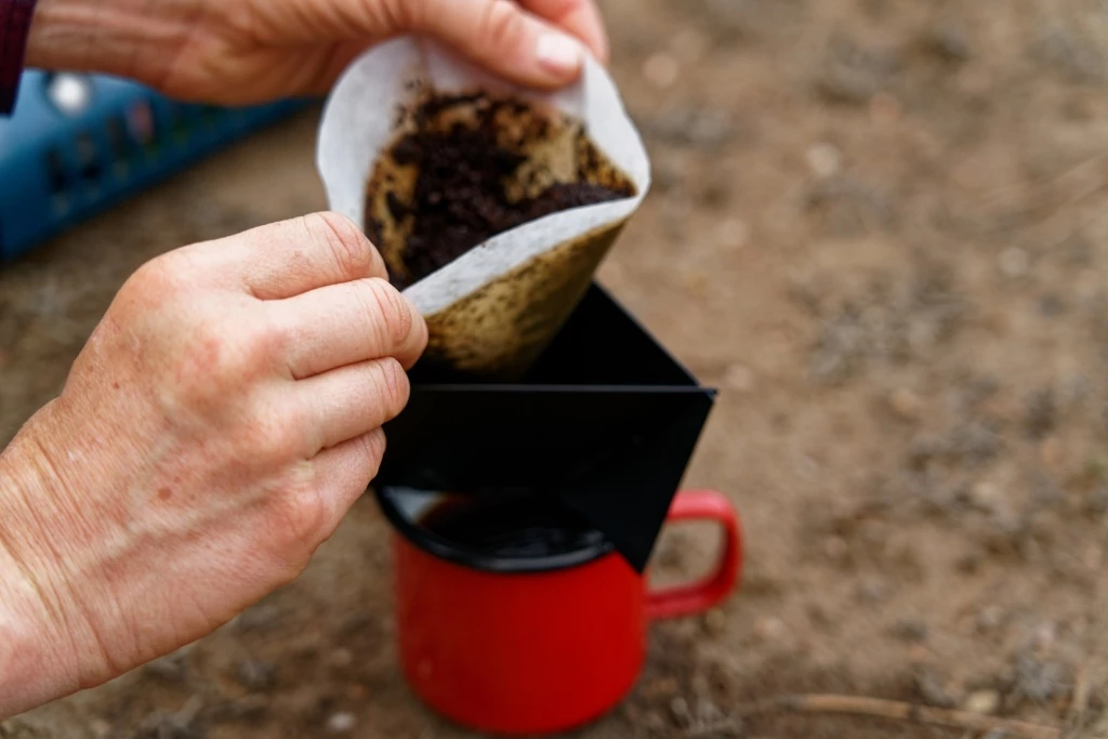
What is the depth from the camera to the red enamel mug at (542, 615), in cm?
71.4
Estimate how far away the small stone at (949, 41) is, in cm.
109.0
